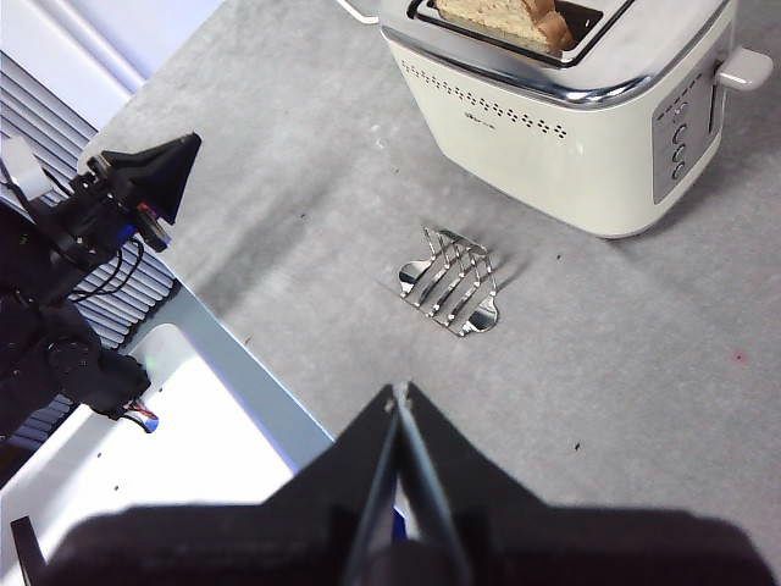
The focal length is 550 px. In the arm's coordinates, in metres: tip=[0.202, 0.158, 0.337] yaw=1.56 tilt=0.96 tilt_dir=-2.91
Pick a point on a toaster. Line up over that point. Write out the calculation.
Toaster: pixel (594, 133)
Spot straight below the gripper: (549, 566)
Error right in the image ~ 0.076 m
Error up in the image ~ 0.231 m
Image right, in the arm's axes = (cos(yaw), sin(yaw)) = (cos(1.56), sin(1.56)) = (0.011, 1.000)
Image up, in the arm's axes = (-sin(yaw), cos(yaw)) = (-1.000, 0.011)
Move = error right * image right + error up * image up = 0.076 * (0.011, 1.000) + 0.231 * (-1.000, 0.011) = (-0.230, 0.079) m
Goal = tip + move = (0.202, 0.158) + (-0.230, 0.079) = (-0.028, 0.237) m
Length of the move = sqrt((-0.230)**2 + 0.079**2) = 0.243 m
Lined up before the move (within 0.02 m)? 0.243 >= 0.02, so no
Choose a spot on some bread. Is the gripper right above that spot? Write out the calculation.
Bread: pixel (530, 23)
Spot straight below the gripper: (549, 566)
Error right in the image ~ 0.047 m (measured parallel to the ground, though from here the point appears left of the landing spot)
Error up in the image ~ 0.291 m
Image right, in the arm's axes = (cos(yaw), sin(yaw)) = (cos(1.56), sin(1.56)) = (0.011, 1.000)
Image up, in the arm's axes = (-sin(yaw), cos(yaw)) = (-1.000, 0.011)
Move = error right * image right + error up * image up = 0.047 * (0.011, 1.000) + 0.291 * (-1.000, 0.011) = (-0.290, 0.050) m
Goal = tip + move = (0.202, 0.158) + (-0.290, 0.050) = (-0.088, 0.208) m
Length of the move = sqrt((-0.290)**2 + 0.050**2) = 0.294 m
Lined up (within 0.02 m)? 0.294 >= 0.02, so no
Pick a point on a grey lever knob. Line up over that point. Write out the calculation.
Grey lever knob: pixel (747, 70)
Spot straight below the gripper: (549, 566)
Error right in the image ~ 0.172 m
Error up in the image ~ 0.262 m
Image right, in the arm's axes = (cos(yaw), sin(yaw)) = (cos(1.56), sin(1.56)) = (0.011, 1.000)
Image up, in the arm's axes = (-sin(yaw), cos(yaw)) = (-1.000, 0.011)
Move = error right * image right + error up * image up = 0.172 * (0.011, 1.000) + 0.262 * (-1.000, 0.011) = (-0.260, 0.175) m
Goal = tip + move = (0.202, 0.158) + (-0.260, 0.175) = (-0.058, 0.333) m
Length of the move = sqrt((-0.260)**2 + 0.175**2) = 0.313 m
Lined up before the move (within 0.02 m)? 0.313 >= 0.02, so no
